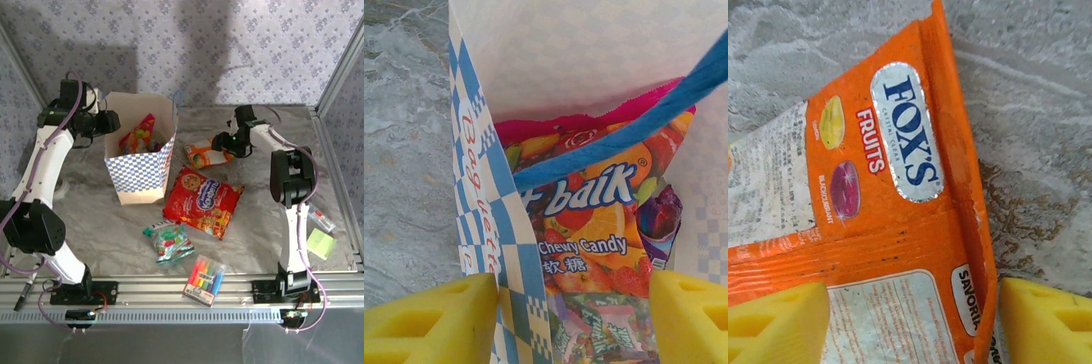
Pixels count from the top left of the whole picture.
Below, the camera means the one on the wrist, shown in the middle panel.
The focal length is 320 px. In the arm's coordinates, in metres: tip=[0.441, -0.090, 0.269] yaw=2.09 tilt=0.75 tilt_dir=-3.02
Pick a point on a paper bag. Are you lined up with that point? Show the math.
Paper bag: at (491, 216)
Where the gripper would land if lowered straight down: (488, 257)
Offset right in the picture ≈ -0.023 m
Offset up in the picture ≈ 0.021 m
Picture right, in the arm's axes = (cos(yaw), sin(yaw)) = (cos(2.09), sin(2.09)) = (-0.496, 0.868)
Picture up, in the arm's axes = (-sin(yaw), cos(yaw)) = (-0.868, -0.496)
Move = offset right × picture right + offset up × picture up = -0.023 × (-0.496, 0.868) + 0.021 × (-0.868, -0.496) = (-0.007, -0.030) m
Target = tip + move = (0.441, -0.090) + (-0.007, -0.030) = (0.434, -0.120) m
Distance to move = √((-0.007)² + (-0.030)²) = 0.031 m
Lined up (within 0.02 m)? 0.031 ≥ 0.02, so no
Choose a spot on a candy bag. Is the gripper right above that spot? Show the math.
Candy bag: at (596, 216)
Where the gripper would land if lowered straight down: (488, 257)
Offset right in the picture ≈ 0.046 m
Offset up in the picture ≈ 0.029 m
Picture right, in the arm's axes = (cos(yaw), sin(yaw)) = (cos(2.09), sin(2.09)) = (-0.496, 0.868)
Picture up, in the arm's axes = (-sin(yaw), cos(yaw)) = (-0.868, -0.496)
Move = offset right × picture right + offset up × picture up = 0.046 × (-0.496, 0.868) + 0.029 × (-0.868, -0.496) = (-0.048, 0.026) m
Target = tip + move = (0.441, -0.090) + (-0.048, 0.026) = (0.393, -0.064) m
Distance to move = √((-0.048)² + 0.026²) = 0.055 m
Lined up (within 0.02 m)? 0.055 ≥ 0.02, so no
